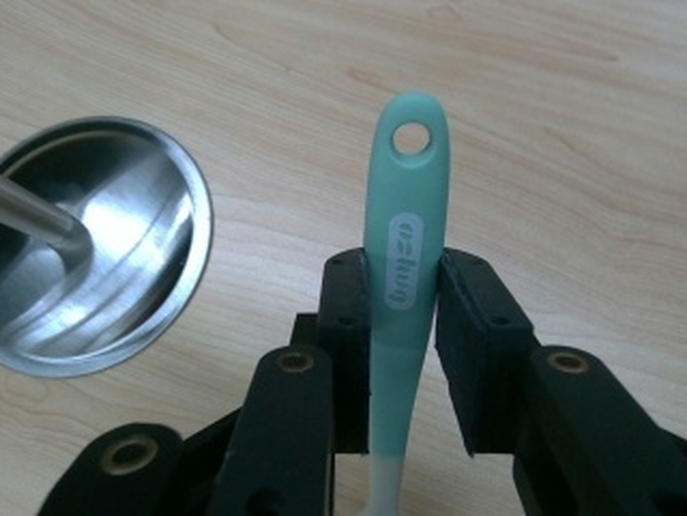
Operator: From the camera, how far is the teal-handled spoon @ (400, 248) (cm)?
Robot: 10.0 cm.
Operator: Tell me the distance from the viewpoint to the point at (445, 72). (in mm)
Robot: 265 mm.
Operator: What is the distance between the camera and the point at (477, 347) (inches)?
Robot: 3.0 in.
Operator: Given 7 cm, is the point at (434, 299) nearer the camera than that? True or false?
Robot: False.
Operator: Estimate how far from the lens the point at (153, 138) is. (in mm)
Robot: 268 mm.
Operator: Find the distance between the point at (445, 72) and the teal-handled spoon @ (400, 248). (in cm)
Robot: 20.1 cm.
